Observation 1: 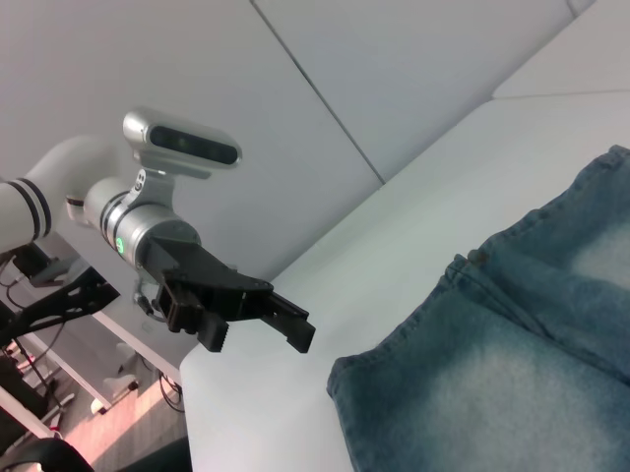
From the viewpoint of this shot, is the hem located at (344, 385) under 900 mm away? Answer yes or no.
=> yes
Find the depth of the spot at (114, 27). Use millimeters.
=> 747
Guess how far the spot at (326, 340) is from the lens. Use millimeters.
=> 622
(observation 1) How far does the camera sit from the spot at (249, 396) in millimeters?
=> 636
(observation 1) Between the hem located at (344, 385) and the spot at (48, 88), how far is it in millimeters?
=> 526
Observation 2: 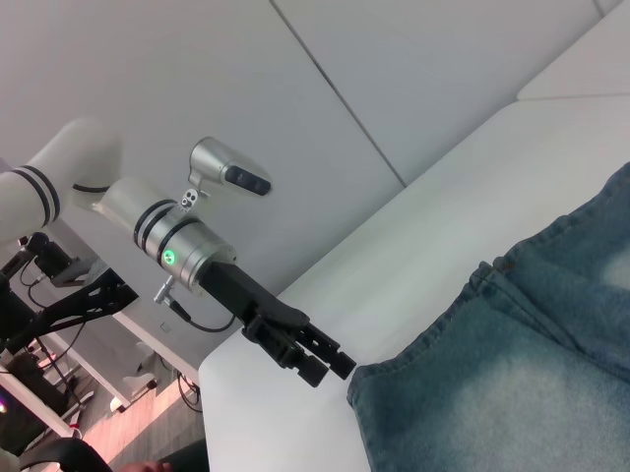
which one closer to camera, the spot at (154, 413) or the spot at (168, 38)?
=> spot at (168, 38)
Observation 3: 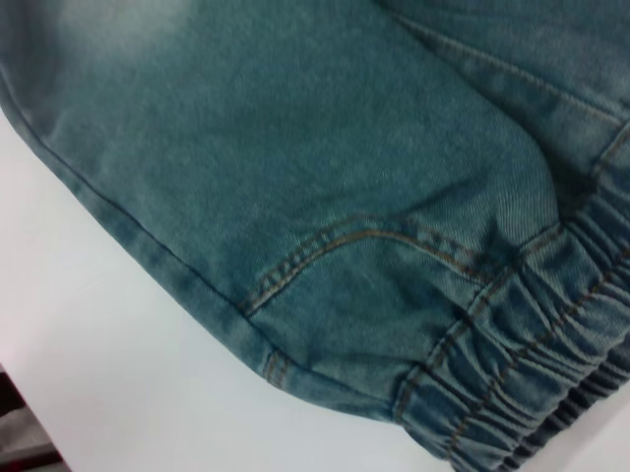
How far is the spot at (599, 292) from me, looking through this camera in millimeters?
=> 206
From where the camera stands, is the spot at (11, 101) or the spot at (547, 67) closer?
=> spot at (547, 67)
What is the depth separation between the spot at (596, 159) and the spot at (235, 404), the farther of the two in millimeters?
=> 54
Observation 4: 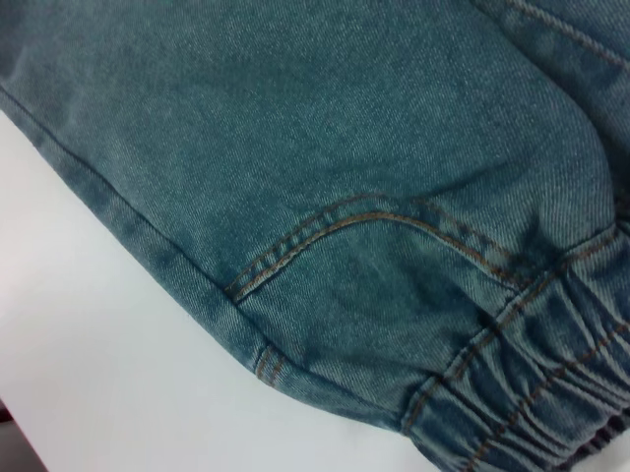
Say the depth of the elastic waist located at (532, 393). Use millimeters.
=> 188
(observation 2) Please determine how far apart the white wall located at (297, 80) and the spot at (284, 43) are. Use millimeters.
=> 50
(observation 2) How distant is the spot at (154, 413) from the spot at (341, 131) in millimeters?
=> 1739
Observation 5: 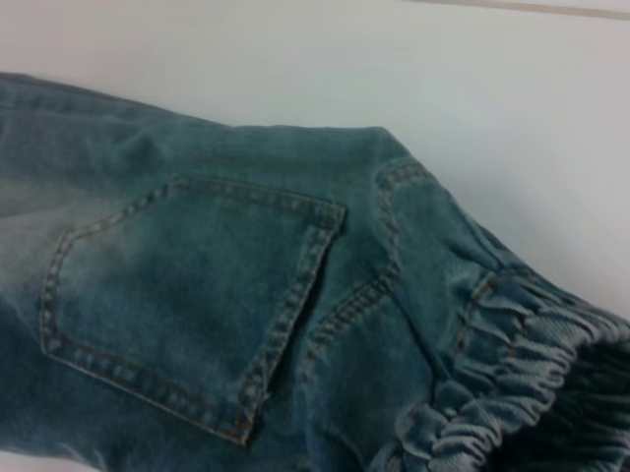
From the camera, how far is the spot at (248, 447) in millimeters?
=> 248
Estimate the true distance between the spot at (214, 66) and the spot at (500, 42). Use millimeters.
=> 165
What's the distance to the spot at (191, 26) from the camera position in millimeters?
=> 384
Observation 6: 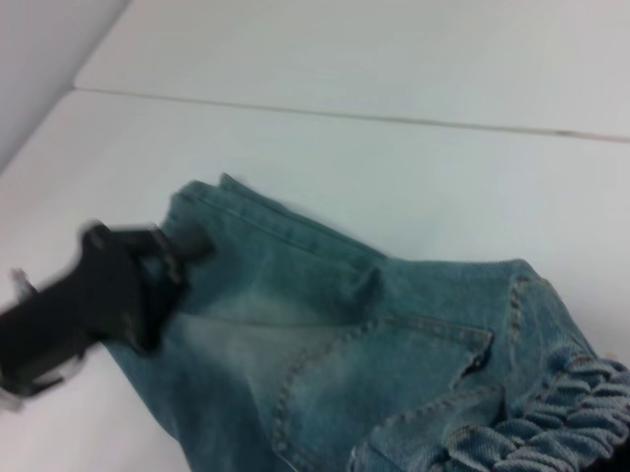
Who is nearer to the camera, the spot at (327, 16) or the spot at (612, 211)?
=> spot at (612, 211)
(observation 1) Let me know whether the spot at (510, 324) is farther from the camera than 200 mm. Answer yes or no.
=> yes
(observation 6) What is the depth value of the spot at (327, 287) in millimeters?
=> 429
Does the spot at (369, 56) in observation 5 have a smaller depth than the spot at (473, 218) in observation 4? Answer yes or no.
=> no
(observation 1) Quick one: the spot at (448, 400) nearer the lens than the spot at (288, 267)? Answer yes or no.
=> yes
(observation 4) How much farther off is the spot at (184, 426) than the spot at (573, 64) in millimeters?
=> 57
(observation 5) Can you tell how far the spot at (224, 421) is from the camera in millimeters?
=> 251
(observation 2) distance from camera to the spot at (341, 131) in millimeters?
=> 852
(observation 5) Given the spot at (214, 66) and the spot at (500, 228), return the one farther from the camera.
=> spot at (214, 66)
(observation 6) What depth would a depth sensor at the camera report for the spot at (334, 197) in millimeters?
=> 490
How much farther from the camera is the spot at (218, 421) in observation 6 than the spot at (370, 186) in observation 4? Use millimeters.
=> 201
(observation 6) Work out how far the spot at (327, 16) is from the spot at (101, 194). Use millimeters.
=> 316
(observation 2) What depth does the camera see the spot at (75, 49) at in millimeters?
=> 732
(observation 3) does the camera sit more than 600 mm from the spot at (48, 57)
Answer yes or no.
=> no
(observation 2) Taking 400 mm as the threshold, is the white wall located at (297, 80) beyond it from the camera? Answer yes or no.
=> yes
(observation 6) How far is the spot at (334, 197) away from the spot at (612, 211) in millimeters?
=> 207
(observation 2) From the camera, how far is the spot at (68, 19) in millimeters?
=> 722
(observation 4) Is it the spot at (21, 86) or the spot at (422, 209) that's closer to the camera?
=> spot at (422, 209)
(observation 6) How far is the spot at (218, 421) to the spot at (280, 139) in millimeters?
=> 269
